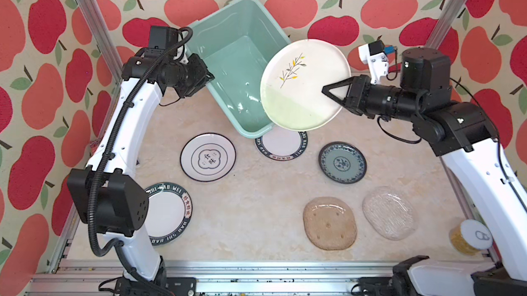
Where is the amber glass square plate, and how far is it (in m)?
(330, 223), 0.868 m
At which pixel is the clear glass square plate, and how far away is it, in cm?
(390, 210), 88.9 cm
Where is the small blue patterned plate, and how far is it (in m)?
(344, 163), 0.984 m
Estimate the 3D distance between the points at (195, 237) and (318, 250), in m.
0.34
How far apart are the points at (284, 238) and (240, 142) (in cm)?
33.1
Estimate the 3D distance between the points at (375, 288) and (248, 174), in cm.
44.6
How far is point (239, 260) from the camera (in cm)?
81.1
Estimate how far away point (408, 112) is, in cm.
52.5
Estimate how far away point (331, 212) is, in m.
0.89
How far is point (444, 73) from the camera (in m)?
0.47
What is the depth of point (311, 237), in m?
0.84
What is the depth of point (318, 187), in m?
0.95
